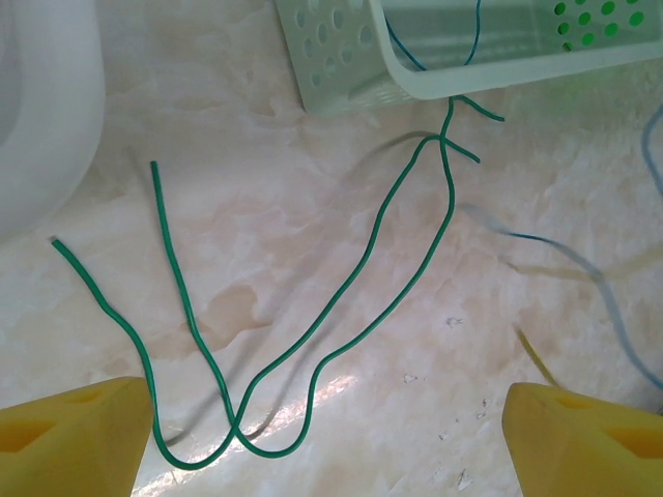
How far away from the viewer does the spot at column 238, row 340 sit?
20.5 cm
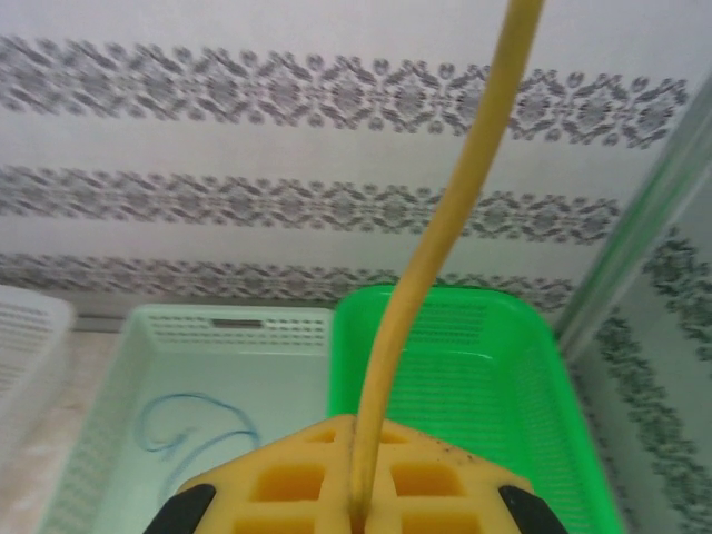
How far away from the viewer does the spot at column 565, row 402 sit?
46.3 cm
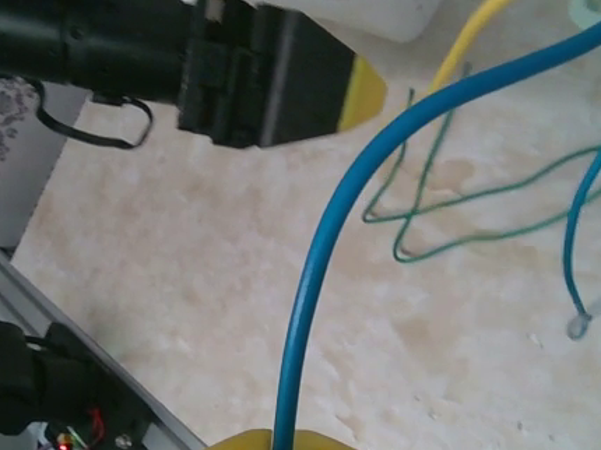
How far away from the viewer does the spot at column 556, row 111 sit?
37.3 cm
